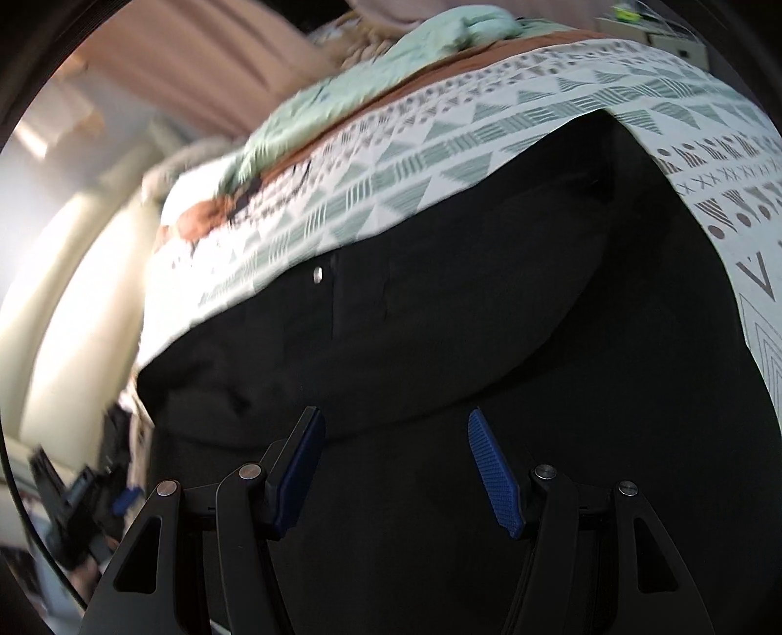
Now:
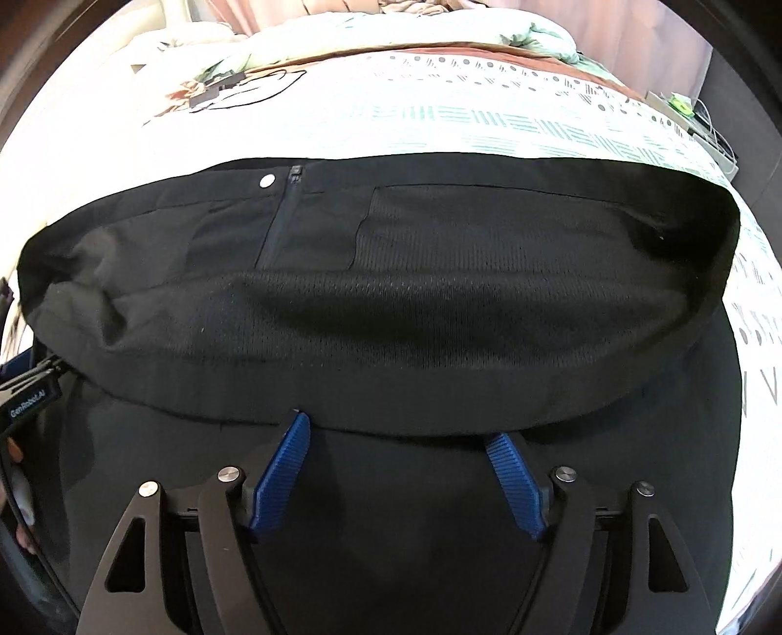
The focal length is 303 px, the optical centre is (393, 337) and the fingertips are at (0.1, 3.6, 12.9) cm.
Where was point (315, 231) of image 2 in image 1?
[359, 300]
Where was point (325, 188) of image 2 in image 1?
[356, 268]
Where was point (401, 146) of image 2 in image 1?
[404, 206]
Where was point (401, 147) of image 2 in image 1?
[403, 208]
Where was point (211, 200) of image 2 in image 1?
[284, 302]
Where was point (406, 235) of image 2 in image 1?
[415, 281]
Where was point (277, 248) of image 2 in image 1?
[341, 319]
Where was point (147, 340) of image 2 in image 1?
[268, 409]
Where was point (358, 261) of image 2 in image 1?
[389, 311]
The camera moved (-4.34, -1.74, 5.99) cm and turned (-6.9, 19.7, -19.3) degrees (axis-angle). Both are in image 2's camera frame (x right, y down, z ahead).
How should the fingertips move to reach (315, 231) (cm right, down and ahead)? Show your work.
In image 1: (359, 300)
Lens distortion: too large to triangulate
Depth by eye: about 16.7 cm
Right of the camera: about -4.6 cm
Down from the camera: about -6.2 cm
Offset = (right, down, depth) - fingertips = (-4.6, -6.2, 16.7) - (0.1, 3.6, 12.9) = (-4.7, -9.8, 3.8) cm
If I closed now, would that point be between the fingertips? no
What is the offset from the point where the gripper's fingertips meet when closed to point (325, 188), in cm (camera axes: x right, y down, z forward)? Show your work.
In image 1: (356, 268)
Lens distortion: too large to triangulate
Depth by eye: about 18.3 cm
Right of the camera: about -4.6 cm
Down from the camera: about -10.1 cm
Offset = (right, down, depth) - fingertips = (-4.6, -10.1, 18.3) - (0.1, 3.6, 12.9) = (-4.7, -13.7, 5.4) cm
If I closed now, would that point be between the fingertips? no
